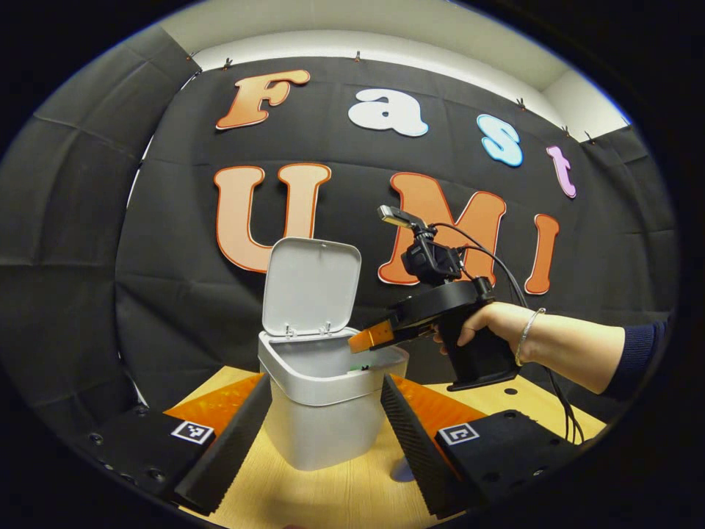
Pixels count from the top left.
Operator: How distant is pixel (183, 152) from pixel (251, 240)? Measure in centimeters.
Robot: 42.9 centimeters
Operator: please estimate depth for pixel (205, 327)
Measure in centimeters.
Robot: 57.2 centimeters
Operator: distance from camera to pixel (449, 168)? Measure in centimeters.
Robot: 56.3 centimeters
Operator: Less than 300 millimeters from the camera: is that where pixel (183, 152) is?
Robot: no
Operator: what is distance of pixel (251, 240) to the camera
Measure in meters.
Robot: 0.563 meters
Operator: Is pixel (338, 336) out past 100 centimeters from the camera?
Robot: no
